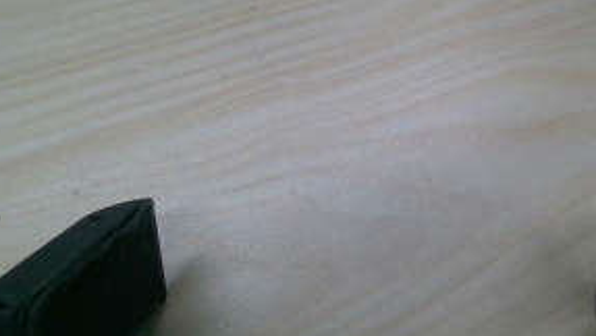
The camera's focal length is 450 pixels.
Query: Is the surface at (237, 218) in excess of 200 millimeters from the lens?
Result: No
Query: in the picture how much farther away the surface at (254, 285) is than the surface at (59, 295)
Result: 35 millimeters
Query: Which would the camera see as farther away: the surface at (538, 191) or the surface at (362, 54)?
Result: The surface at (362, 54)
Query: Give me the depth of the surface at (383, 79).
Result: 123 millimeters
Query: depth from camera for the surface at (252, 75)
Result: 127 millimeters
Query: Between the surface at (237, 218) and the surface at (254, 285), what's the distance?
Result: 17 millimeters
